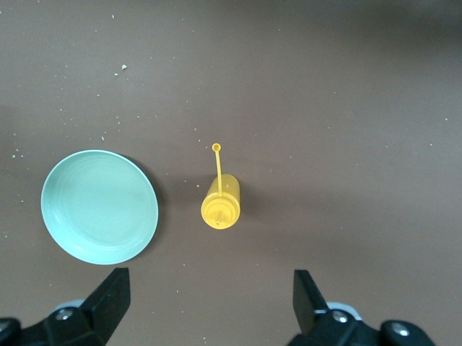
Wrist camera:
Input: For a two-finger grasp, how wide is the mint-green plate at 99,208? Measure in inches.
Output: That'd be about 7.8 in.
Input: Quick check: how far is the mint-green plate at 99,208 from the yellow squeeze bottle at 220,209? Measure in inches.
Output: It's about 10.5 in.
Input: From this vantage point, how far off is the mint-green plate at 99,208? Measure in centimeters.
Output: Estimated at 48.5 cm.
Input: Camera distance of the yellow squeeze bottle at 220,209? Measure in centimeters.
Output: It's 33.3 cm away.
